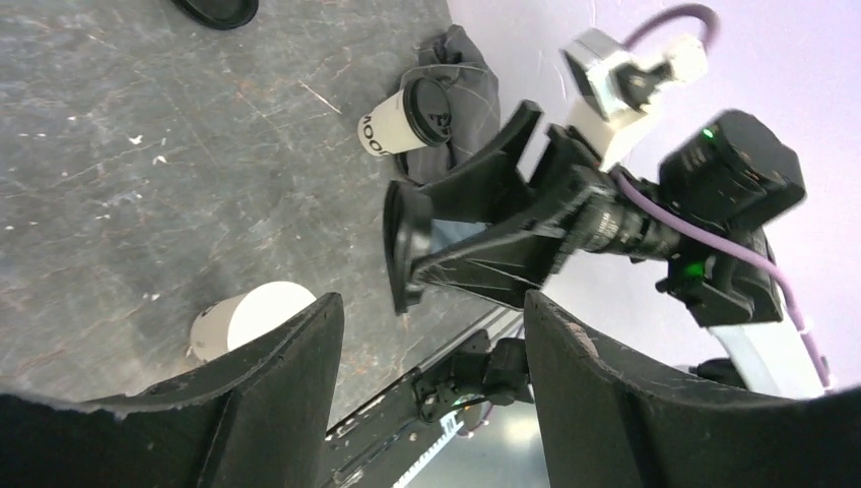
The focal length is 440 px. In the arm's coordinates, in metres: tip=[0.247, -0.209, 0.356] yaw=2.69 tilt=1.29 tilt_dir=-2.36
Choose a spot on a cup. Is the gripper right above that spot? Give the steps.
Cup: pixel (404, 126)
Going straight down, the gripper lands at: (125, 336)
Error right in the image ≈ 0.235 m
Error up in the image ≈ 0.258 m
Image right, in the arm's axes = (cos(yaw), sin(yaw)) = (cos(2.69), sin(2.69)) = (-0.900, 0.436)
Image up, in the arm's axes = (-sin(yaw), cos(yaw)) = (-0.436, -0.900)
Move = error right * image right + error up * image up = 0.235 * (-0.900, 0.436) + 0.258 * (-0.436, -0.900) = (-0.324, -0.130) m
Target = tip + move = (0.247, -0.209) + (-0.324, -0.130) = (-0.077, -0.339) m
Distance to move = sqrt((-0.324)^2 + (-0.130)^2) = 0.349 m
Lined up (within 0.02 m)? 0.349 >= 0.02, so no
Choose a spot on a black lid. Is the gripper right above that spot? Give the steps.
Black lid: pixel (425, 101)
Going straight down, the gripper lands at: (125, 336)
Error right in the image ≈ 0.246 m
Error up in the image ≈ 0.290 m
Image right, in the arm's axes = (cos(yaw), sin(yaw)) = (cos(2.69), sin(2.69)) = (-0.900, 0.436)
Image up, in the arm's axes = (-sin(yaw), cos(yaw)) = (-0.436, -0.900)
Move = error right * image right + error up * image up = 0.246 * (-0.900, 0.436) + 0.290 * (-0.436, -0.900) = (-0.348, -0.154) m
Target = tip + move = (0.247, -0.209) + (-0.348, -0.154) = (-0.101, -0.363) m
Distance to move = sqrt((-0.348)^2 + (-0.154)^2) = 0.381 m
Lined up (within 0.02 m)? 0.381 >= 0.02, so no
